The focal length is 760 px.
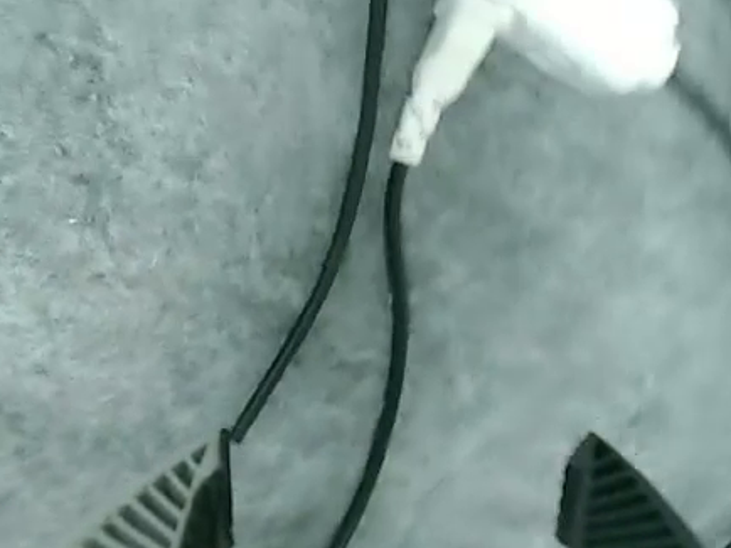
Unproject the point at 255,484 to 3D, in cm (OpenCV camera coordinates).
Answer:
(-2.8, 5.3, 18.8)

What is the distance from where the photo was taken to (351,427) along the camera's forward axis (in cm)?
19.5

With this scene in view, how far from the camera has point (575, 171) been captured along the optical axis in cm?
21.3

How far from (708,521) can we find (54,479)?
0.606 feet

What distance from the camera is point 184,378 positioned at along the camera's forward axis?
0.599 ft

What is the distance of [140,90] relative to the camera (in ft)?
0.588

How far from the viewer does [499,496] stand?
0.208 meters

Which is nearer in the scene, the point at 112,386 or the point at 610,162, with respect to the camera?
the point at 112,386

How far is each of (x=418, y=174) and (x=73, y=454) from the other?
11.1 centimetres

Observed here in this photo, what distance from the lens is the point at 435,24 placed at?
0.196 metres

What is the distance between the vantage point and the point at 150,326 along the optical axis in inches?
7.09

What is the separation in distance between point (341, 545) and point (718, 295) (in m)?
0.129

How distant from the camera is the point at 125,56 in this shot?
17.8cm

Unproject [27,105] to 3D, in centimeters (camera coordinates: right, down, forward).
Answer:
(-7.7, -3.9, 17.2)

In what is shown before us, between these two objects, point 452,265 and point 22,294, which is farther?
point 452,265

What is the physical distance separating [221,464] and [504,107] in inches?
5.22

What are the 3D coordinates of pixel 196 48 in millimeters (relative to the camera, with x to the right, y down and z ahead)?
(-41, -54, 183)

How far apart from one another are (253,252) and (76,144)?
48 millimetres

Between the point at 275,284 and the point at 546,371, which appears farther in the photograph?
the point at 546,371

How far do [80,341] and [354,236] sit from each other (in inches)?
2.85

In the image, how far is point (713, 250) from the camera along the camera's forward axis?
0.742ft
